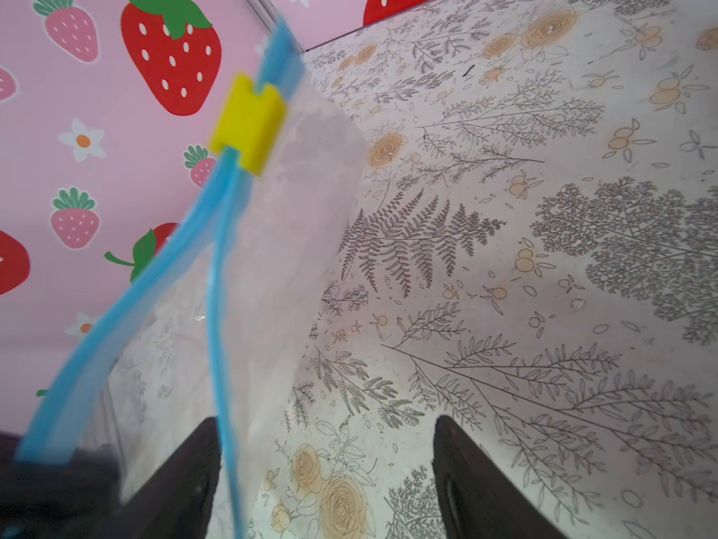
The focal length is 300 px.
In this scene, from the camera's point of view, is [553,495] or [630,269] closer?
[553,495]

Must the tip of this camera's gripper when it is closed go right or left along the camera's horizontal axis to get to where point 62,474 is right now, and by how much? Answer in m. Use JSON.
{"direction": "left", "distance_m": 0.064}

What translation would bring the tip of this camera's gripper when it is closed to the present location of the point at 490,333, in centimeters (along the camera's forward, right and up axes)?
(11.5, 9.6, 0.9)

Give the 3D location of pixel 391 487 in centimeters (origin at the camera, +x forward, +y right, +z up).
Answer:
(20.2, 2.0, -13.1)

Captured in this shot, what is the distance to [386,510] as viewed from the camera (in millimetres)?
198

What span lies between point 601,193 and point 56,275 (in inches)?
28.79

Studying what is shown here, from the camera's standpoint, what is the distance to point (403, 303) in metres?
0.253

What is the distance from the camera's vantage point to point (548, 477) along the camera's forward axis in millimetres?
168

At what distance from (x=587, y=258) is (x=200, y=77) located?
0.675 metres

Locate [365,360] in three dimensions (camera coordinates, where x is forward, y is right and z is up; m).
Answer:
(0.249, 0.004, -0.069)

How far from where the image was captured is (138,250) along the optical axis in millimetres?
552

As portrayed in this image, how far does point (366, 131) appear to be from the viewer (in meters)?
0.380

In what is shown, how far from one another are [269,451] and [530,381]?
211 millimetres

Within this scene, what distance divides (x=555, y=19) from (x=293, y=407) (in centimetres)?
40.6

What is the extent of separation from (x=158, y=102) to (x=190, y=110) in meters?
0.057

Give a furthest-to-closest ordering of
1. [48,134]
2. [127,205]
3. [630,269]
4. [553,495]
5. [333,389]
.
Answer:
[127,205]
[48,134]
[333,389]
[630,269]
[553,495]

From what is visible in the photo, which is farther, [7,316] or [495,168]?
[7,316]

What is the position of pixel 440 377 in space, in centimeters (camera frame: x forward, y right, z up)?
(21.4, 5.4, -6.9)

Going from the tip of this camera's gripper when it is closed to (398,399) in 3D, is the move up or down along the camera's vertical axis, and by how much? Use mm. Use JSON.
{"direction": "down", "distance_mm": 39}

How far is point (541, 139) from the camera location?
24.9 cm

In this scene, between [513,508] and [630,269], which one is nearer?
[513,508]

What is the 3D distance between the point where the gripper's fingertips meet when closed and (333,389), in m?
0.166

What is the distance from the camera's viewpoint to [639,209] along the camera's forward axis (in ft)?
0.644

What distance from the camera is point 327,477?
226mm

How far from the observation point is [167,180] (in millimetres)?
559

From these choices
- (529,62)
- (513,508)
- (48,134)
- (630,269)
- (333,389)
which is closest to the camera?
(513,508)

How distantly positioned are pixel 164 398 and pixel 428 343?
0.356 m
